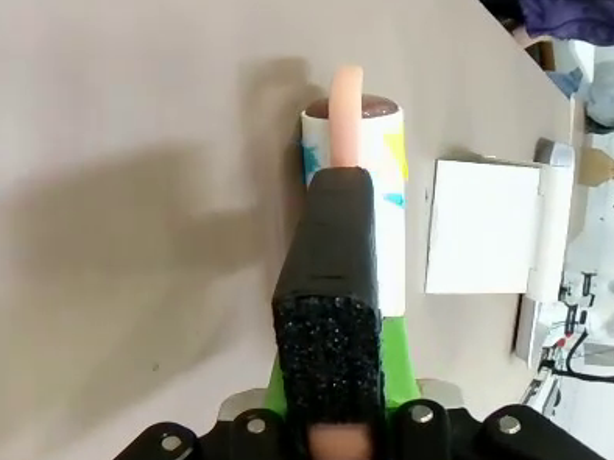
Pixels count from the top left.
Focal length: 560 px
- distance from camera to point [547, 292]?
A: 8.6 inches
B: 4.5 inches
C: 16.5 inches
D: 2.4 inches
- C
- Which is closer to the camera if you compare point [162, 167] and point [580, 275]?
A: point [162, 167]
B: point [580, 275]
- A
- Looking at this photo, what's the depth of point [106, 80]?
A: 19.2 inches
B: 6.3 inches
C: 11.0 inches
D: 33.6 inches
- B
